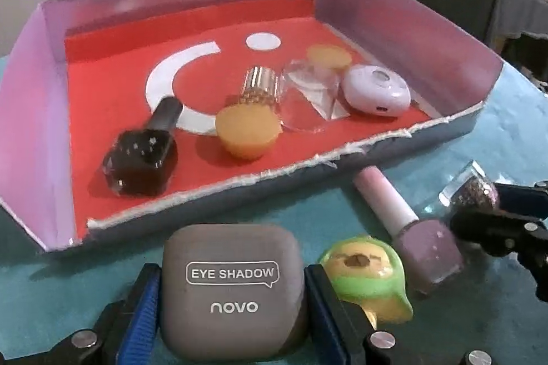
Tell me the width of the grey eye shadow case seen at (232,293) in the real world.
Approx. 1.8 in.
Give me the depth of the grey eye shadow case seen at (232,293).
Approx. 4.0 in.
